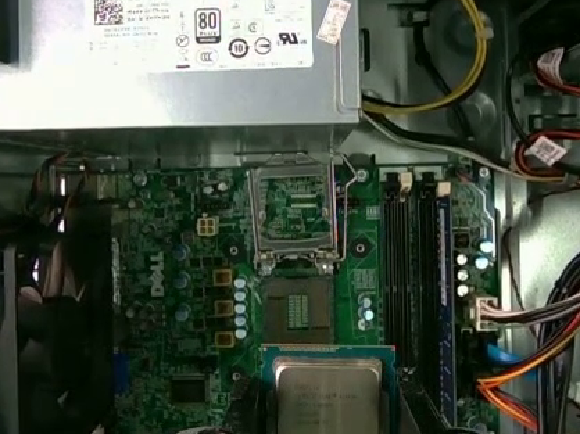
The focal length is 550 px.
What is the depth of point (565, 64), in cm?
27.0
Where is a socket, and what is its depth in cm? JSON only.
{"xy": [299, 308], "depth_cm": 32.6}
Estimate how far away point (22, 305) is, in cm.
22.1
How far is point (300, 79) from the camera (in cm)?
18.7
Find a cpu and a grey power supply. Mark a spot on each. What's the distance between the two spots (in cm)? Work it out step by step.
Cpu: at (328, 411), depth ≈ 14.9 cm
Grey power supply: at (172, 11), depth ≈ 18.7 cm
Difference in the image plane ≈ 13.1 cm
Depth difference = 18.7 - 14.9 = 3.8 cm
Distance = sqrt(difference in the image plane^2 + depth difference^2) = sqrt(13.1^2 + 3.8^2) = 13.6 cm
